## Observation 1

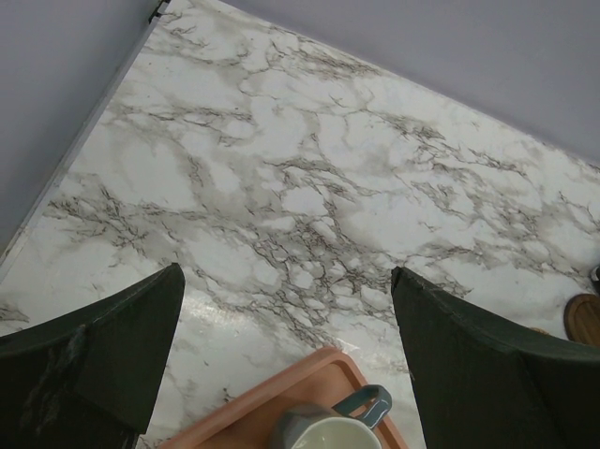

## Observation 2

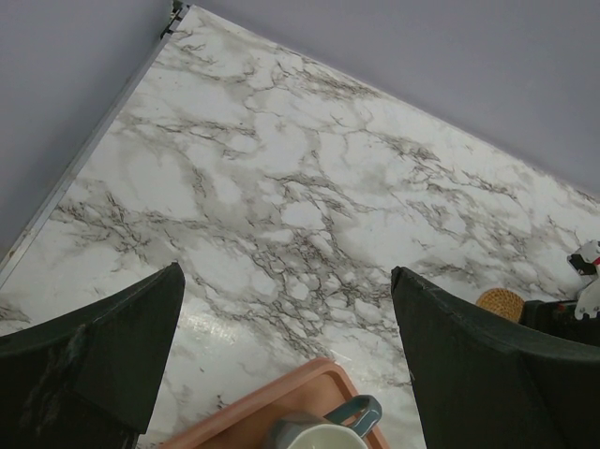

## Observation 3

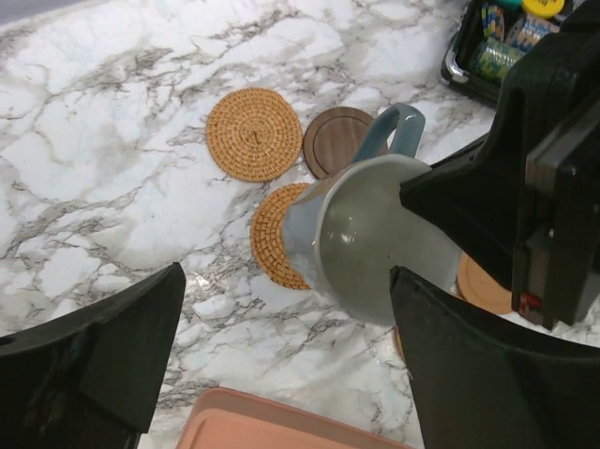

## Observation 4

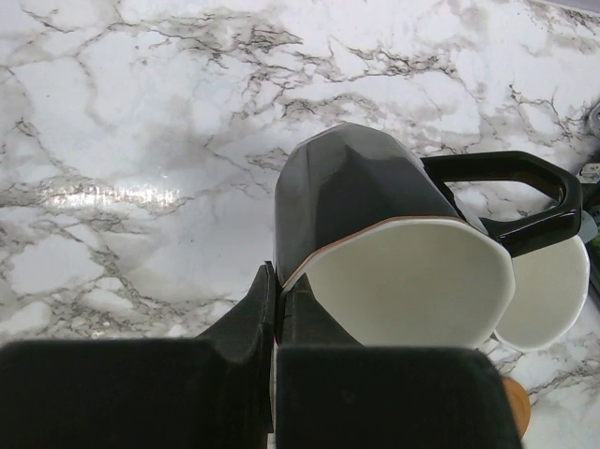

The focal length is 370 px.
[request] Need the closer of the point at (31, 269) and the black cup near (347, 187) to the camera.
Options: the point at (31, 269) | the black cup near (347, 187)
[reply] the black cup near (347, 187)
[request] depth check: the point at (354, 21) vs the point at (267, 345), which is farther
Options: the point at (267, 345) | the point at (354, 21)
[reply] the point at (354, 21)
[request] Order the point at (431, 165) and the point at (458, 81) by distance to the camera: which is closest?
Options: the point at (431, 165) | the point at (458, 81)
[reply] the point at (431, 165)
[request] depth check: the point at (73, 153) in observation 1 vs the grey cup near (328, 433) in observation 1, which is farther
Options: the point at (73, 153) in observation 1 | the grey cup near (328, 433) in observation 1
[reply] the point at (73, 153) in observation 1
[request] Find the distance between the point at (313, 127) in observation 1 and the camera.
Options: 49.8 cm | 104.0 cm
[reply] 49.8 cm
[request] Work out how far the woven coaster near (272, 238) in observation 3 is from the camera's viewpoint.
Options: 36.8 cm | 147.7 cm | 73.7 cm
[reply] 36.8 cm
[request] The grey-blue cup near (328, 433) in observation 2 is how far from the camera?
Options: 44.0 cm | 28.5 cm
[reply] 28.5 cm
